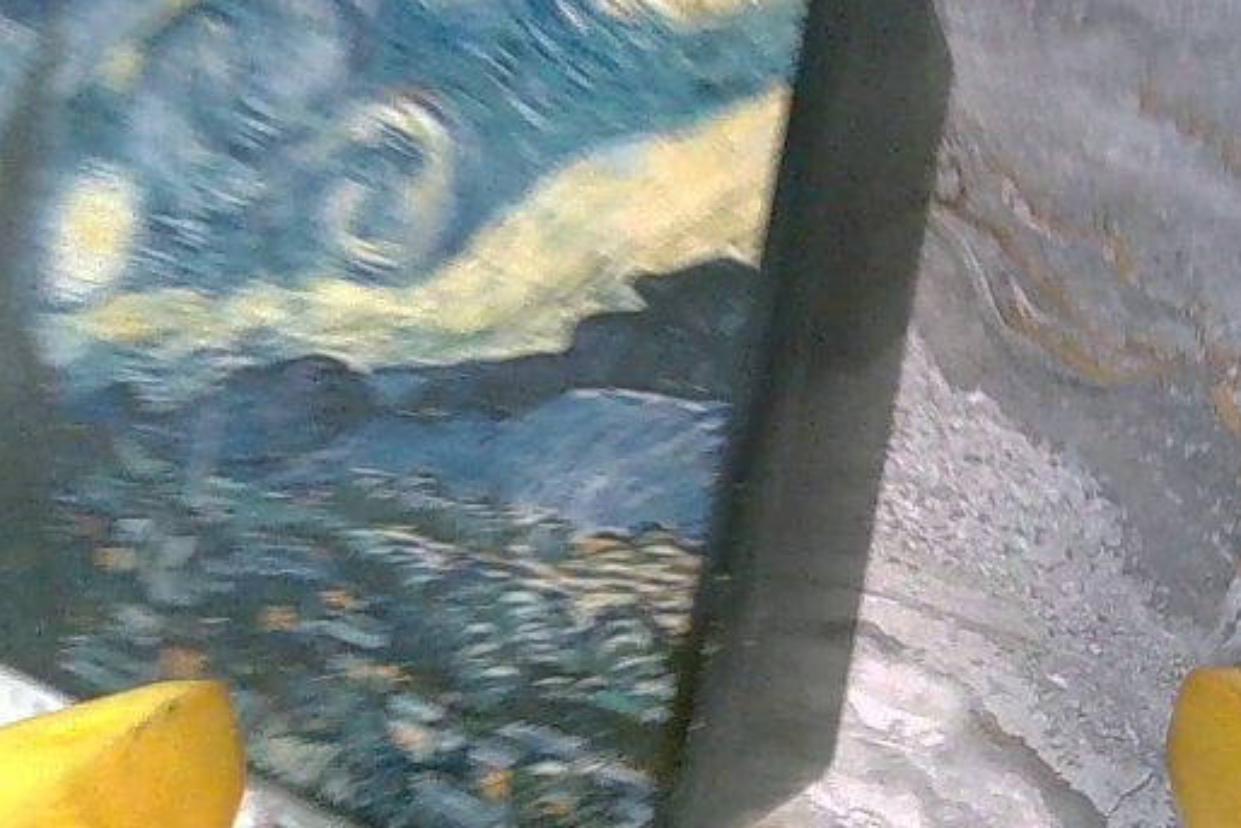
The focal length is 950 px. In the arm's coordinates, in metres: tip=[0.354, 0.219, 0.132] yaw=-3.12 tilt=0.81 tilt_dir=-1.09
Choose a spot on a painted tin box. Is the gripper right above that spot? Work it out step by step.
Painted tin box: pixel (421, 218)
Where the gripper would land: (941, 666)
Error right in the picture ≈ -0.062 m
Error up in the picture ≈ 0.076 m
Picture right, in the arm's axes = (cos(yaw), sin(yaw)) = (cos(-3.12), sin(-3.12)) = (-1.000, -0.022)
Picture up, in the arm's axes = (-sin(yaw), cos(yaw)) = (0.022, -1.000)
Move = error right × picture right + error up × picture up = -0.062 × (-1.000, -0.022) + 0.076 × (0.022, -1.000) = (0.064, -0.075) m
Target = tip + move = (0.354, 0.219) + (0.064, -0.075) = (0.418, 0.144) m
Distance to move = √(0.064² + (-0.075)²) = 0.099 m
Lined up (within 0.02 m)? 0.099 ≥ 0.02, so no
